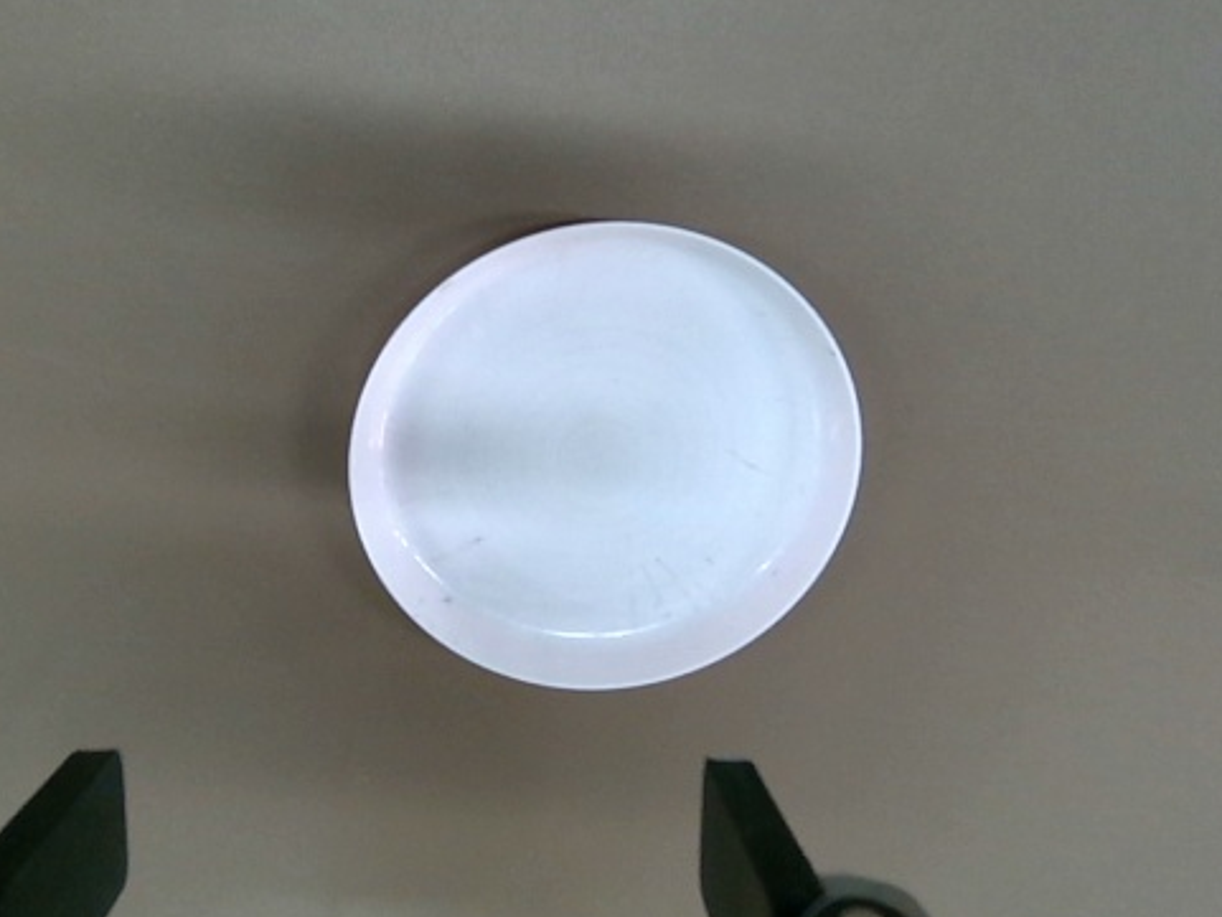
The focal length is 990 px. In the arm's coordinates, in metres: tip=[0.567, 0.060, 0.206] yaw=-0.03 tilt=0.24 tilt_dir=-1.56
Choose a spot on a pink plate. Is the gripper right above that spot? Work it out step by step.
Pink plate: pixel (608, 458)
Going straight down, the gripper lands at: (443, 393)
Error right in the picture ≈ 0.061 m
Error up in the picture ≈ -0.028 m
Picture right, in the arm's axes = (cos(yaw), sin(yaw)) = (cos(-0.03), sin(-0.03)) = (1.000, -0.030)
Picture up, in the arm's axes = (-sin(yaw), cos(yaw)) = (0.030, 1.000)
Move = error right × picture right + error up × picture up = 0.061 × (1.000, -0.030) + (-0.028) × (0.030, 1.000) = (0.060, -0.030) m
Goal = tip + move = (0.567, 0.060) + (0.060, -0.030) = (0.627, 0.030) m
Distance to move = √(0.060² + (-0.030)²) = 0.067 m
Lined up (within 0.02 m)? 0.067 ≥ 0.02, so no
